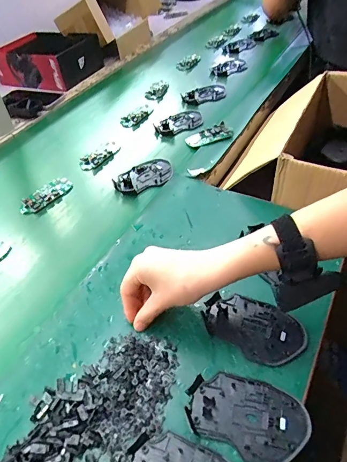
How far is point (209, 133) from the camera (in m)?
0.716
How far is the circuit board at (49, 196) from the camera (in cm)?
63.3
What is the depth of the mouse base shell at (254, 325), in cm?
42.2
